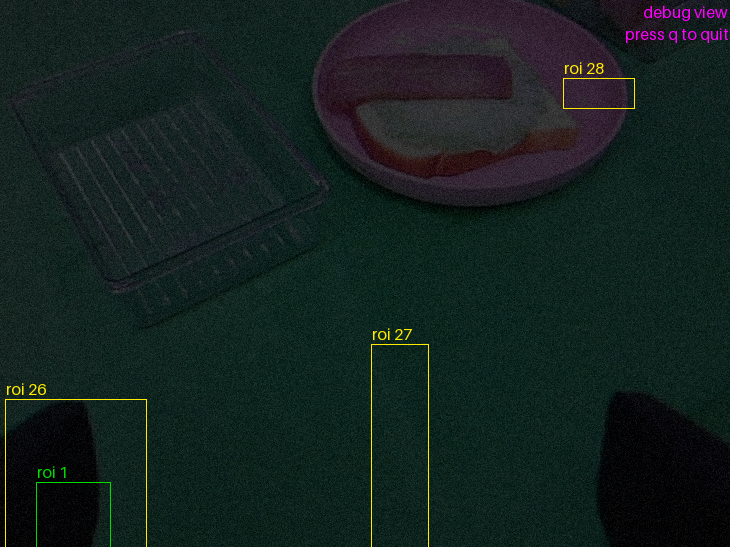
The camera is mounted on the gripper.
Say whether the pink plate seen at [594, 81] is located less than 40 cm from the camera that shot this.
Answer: no
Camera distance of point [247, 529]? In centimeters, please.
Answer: approximately 36.0 cm
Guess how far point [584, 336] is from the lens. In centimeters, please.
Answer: approximately 42.7 cm
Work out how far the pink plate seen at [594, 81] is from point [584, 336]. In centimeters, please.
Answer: approximately 20.6 cm
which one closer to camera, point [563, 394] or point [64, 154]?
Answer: point [563, 394]
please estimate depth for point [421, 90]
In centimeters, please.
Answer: approximately 51.3 cm
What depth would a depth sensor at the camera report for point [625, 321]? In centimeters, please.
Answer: approximately 43.3 cm
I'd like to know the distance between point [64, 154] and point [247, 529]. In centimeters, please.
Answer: approximately 29.9 cm
